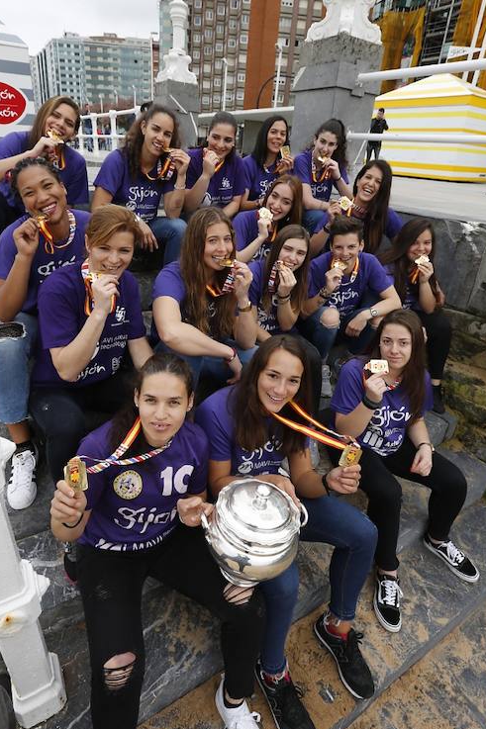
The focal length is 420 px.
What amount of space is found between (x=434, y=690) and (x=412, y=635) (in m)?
0.26

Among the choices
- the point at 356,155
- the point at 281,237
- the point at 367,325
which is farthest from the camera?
the point at 356,155

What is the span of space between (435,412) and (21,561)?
3.25 meters

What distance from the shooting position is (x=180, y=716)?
6.56 ft

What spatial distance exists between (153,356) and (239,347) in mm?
1021

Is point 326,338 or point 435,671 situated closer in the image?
point 435,671

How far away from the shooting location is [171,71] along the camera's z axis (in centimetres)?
651

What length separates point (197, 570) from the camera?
187cm

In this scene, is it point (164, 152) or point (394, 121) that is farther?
point (394, 121)

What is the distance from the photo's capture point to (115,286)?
1976 millimetres

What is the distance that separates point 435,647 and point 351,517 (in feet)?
3.76

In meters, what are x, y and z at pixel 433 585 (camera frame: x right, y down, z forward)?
(1.16, 1.35, 2.76)

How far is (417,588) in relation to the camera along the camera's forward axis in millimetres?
2728

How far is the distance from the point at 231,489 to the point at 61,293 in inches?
49.6

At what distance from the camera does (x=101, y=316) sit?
76.0 inches

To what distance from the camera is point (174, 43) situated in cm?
678

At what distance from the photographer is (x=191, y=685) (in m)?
2.00

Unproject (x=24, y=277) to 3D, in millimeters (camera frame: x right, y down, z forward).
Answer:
(-1182, -474, 2187)

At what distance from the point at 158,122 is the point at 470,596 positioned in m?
3.76

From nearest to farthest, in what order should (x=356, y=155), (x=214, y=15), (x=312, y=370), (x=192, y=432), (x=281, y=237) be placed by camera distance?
(x=192, y=432)
(x=312, y=370)
(x=281, y=237)
(x=356, y=155)
(x=214, y=15)

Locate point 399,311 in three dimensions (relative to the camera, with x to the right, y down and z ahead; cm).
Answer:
(93, -33, 255)

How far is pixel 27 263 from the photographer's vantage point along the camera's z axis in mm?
2160

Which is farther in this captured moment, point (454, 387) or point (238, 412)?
point (454, 387)
